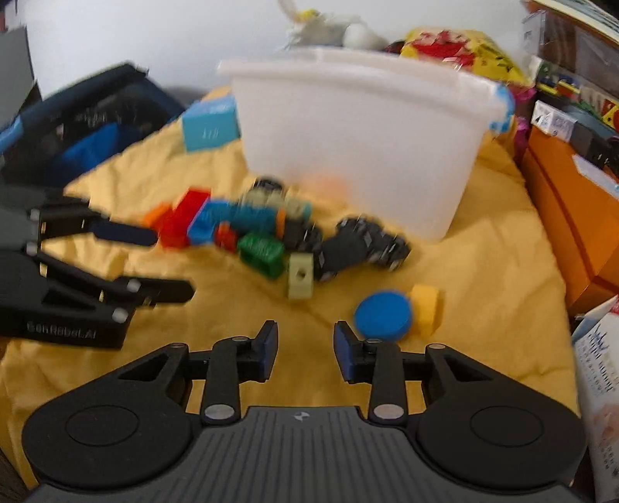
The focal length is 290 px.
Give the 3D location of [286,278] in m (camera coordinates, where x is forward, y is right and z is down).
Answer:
(0.205, -0.014, 0.013)

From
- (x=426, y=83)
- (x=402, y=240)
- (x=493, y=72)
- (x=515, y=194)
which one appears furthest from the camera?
(x=493, y=72)

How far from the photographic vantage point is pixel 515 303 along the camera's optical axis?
17.7 cm

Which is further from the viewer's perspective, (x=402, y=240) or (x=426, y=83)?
(x=402, y=240)

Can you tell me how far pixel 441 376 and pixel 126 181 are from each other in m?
0.382

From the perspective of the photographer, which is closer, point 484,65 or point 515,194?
point 515,194

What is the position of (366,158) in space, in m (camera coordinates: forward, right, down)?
(0.220, 0.049, -0.082)

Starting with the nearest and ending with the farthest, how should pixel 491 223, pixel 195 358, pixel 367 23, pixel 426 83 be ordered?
pixel 195 358 → pixel 426 83 → pixel 491 223 → pixel 367 23

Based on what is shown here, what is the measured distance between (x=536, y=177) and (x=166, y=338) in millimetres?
463

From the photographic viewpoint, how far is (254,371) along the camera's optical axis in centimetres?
9.2

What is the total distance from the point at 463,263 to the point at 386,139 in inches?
4.51

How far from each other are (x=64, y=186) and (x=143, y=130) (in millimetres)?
360

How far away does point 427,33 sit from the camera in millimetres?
358

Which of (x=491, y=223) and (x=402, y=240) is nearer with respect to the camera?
(x=402, y=240)

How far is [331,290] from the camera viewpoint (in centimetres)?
19.9

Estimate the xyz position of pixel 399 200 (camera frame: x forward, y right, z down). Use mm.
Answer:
(229, 78, -50)

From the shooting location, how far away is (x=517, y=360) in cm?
14.7

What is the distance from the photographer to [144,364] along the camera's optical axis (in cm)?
7.1

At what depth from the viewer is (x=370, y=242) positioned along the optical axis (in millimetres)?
201

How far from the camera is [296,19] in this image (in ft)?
1.459

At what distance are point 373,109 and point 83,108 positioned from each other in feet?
1.942

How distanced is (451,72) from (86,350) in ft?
1.407

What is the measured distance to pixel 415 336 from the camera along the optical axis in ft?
0.548
